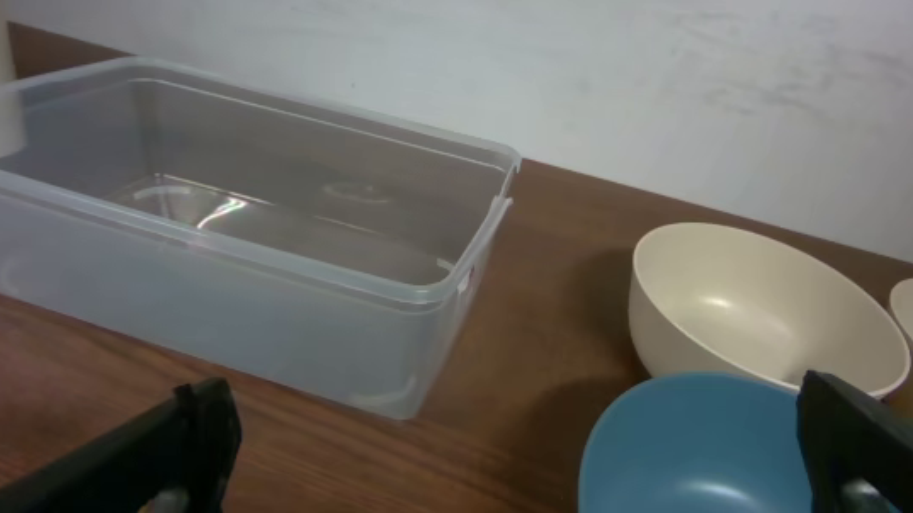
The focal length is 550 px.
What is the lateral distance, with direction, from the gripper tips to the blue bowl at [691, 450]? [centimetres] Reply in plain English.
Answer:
Roughly 9.5 cm right.
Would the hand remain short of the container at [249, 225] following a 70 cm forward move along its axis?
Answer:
No.
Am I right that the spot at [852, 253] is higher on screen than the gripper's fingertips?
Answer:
Yes.
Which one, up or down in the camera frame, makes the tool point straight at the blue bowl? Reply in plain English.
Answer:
Needs to go down.
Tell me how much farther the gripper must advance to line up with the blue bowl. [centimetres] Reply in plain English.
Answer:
13.2 cm from the fingertips.
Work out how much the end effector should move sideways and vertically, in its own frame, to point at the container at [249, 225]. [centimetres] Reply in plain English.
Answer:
Move 20.2 cm left and 12.3 cm down.
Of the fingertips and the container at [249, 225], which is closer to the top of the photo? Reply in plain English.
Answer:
The container at [249, 225] is closer to the top edge than the fingertips.
